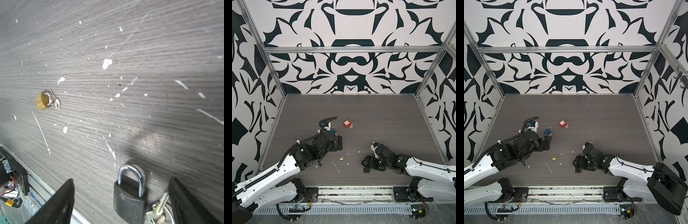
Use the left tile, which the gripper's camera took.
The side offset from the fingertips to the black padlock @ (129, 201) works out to 7mm right.
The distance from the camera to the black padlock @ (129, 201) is 109mm.
